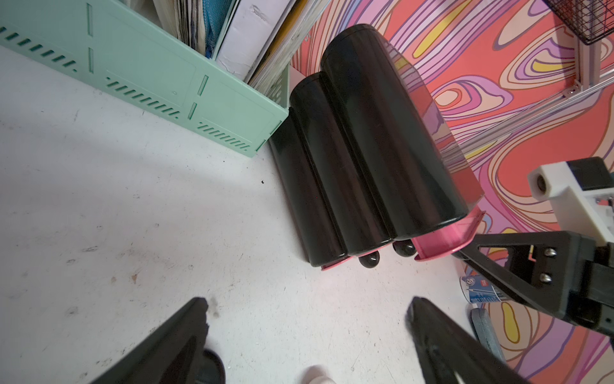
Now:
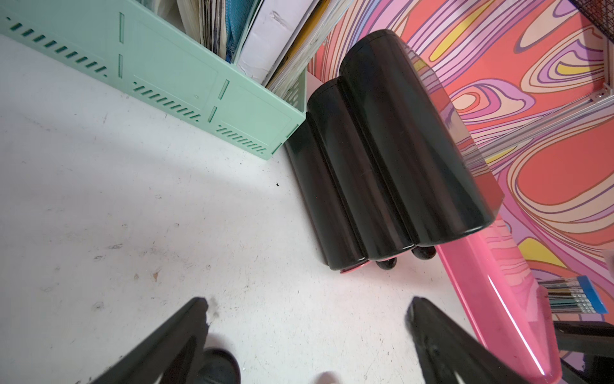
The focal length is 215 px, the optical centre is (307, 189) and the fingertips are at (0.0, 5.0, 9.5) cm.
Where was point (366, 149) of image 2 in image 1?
[348, 146]
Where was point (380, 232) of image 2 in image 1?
[359, 228]
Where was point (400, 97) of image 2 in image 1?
[380, 93]
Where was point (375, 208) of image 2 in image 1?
[355, 203]
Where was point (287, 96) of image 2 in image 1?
[271, 92]
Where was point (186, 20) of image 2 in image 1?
[162, 14]
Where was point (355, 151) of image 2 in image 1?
[337, 147]
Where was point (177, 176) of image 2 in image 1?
[157, 175]
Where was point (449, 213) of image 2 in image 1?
[424, 207]
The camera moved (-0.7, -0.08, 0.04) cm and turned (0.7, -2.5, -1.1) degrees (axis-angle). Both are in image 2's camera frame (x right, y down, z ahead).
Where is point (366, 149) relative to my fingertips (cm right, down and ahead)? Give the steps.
In image 1: (348, 146)
Lens distortion: small
With the camera's turn undone = (348, 146) rotated by (-0.7, 2.5, 1.1) degrees = (359, 149)
Disparity in x = 359 - 366 = -7 px, too small to triangulate
Depth by eye ≈ 23.0 cm
Right of the camera ≈ 6.4 cm
Down from the camera ≈ -4.0 cm
From the fingertips = (right, down, depth) - fingertips = (6.4, -4.0, 23.0) - (0.0, 5.0, 9.5) = (6.4, -9.0, 13.5) cm
Would the fingertips close on that exact spot? no
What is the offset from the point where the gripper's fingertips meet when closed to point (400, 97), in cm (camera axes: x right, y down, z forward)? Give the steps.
In image 1: (380, 93)
Lens distortion: small
With the camera's turn undone = (380, 93) rotated by (-0.7, 2.5, 1.1) degrees = (392, 96)
Disparity in x = 392 - 400 = -8 px, too small to triangulate
Depth by eye ≈ 19.9 cm
Right of the camera ≈ 8.6 cm
Down from the camera ≈ -8.0 cm
From the fingertips = (right, down, depth) - fingertips = (8.6, -8.0, 19.9) - (0.0, 5.0, 9.5) = (8.6, -13.0, 10.4) cm
Would the fingertips close on that exact spot? no
